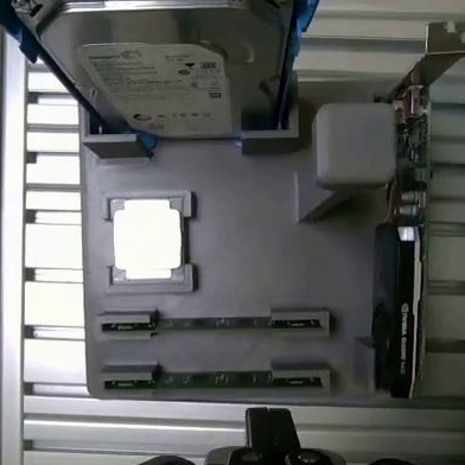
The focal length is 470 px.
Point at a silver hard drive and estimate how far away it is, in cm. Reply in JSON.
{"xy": [179, 70], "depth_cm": 20.6}
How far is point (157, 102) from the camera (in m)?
0.24
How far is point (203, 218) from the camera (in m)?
0.31
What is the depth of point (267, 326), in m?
0.30
